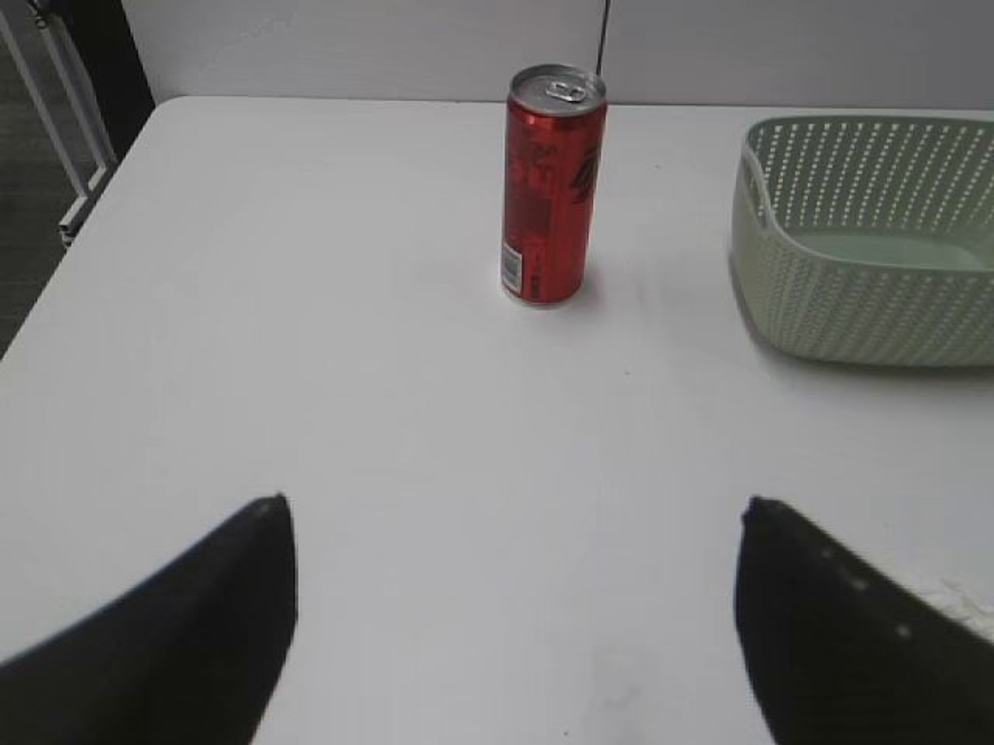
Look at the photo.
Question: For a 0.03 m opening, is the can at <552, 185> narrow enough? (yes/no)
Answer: No

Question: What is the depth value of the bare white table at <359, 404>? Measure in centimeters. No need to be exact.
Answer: Around 45 cm

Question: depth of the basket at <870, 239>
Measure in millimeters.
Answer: Around 554 mm

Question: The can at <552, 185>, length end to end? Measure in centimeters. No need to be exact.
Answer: Around 15 cm

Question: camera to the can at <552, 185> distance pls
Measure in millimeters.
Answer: Around 442 mm

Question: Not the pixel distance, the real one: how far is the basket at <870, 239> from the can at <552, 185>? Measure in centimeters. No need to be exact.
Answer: Around 26 cm

